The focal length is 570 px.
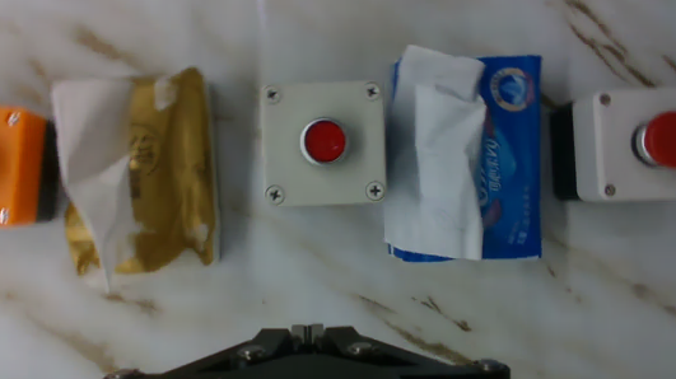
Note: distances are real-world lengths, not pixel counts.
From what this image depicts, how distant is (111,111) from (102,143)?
0.066ft

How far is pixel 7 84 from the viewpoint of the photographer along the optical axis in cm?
40.8

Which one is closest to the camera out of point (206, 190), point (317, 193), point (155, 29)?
point (317, 193)

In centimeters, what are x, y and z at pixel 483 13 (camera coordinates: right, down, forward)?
(10.9, -13.2, 43.4)

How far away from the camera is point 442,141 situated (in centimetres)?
36.5

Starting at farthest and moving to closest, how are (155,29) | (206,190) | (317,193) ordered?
(155,29) > (206,190) > (317,193)

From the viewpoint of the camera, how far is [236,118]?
0.419m

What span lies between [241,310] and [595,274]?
262mm

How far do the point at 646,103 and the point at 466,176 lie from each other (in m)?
0.123

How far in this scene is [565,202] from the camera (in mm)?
436

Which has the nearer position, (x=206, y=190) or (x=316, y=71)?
(x=206, y=190)

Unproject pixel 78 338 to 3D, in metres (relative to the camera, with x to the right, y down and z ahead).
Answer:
(-0.185, 0.107, 0.409)

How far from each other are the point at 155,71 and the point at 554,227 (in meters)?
0.316

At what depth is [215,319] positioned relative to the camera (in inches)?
16.35

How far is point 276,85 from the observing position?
0.340 m

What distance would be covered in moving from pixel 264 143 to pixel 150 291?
155mm

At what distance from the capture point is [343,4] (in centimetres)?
42.7

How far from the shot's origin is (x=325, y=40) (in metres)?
0.425

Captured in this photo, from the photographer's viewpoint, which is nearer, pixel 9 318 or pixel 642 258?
pixel 9 318

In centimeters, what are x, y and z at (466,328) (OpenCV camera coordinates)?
(9.4, 10.2, 42.8)

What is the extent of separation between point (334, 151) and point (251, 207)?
115 millimetres

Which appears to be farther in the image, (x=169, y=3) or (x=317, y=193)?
(x=169, y=3)

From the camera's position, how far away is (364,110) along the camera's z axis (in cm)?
34.3
